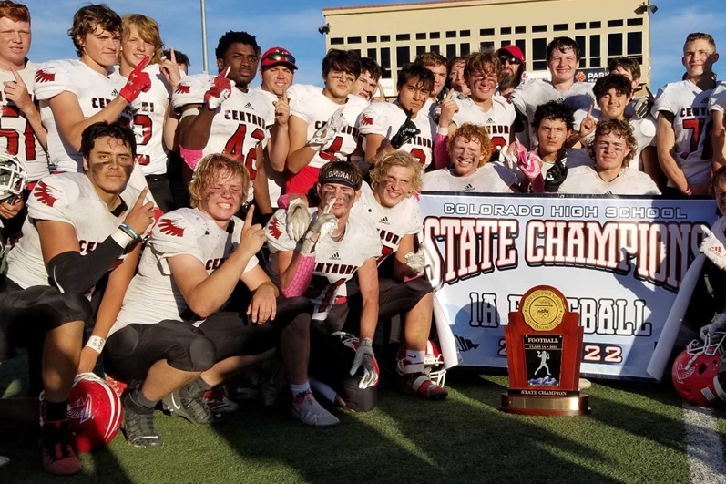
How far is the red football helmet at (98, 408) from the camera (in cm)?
372.7
